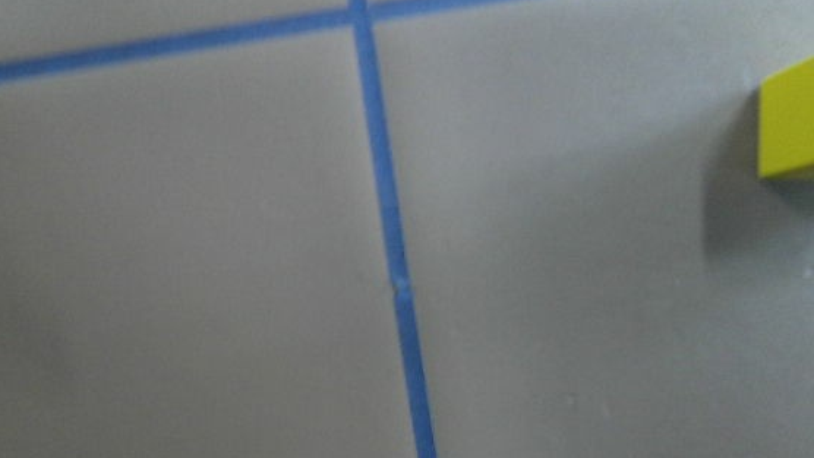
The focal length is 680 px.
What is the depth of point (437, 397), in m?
0.34
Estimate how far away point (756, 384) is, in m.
0.34
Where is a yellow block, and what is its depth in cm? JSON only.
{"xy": [788, 133], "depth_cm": 31.9}
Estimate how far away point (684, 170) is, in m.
0.34
